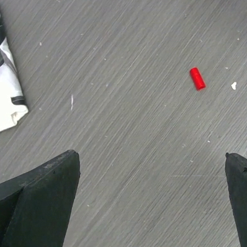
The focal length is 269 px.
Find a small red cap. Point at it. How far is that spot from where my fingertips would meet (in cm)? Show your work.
Where the fingertips would meet: pixel (151, 155), depth ~ 14.9 cm
Small red cap: pixel (196, 78), depth ~ 36.6 cm
Forward = object depth - fingertip depth = 36.6 - 14.9 = 21.7 cm
Right of the fingertips ~ 5.7 cm
Down from the fingertips ~ -7.9 cm
Distance = sqrt(forward**2 + right**2 + down**2) = sqrt(21.7**2 + 5.7**2 + (-7.9)**2) = 23.8 cm
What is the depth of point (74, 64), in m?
0.42
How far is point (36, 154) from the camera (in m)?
0.41
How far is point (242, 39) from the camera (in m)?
0.37
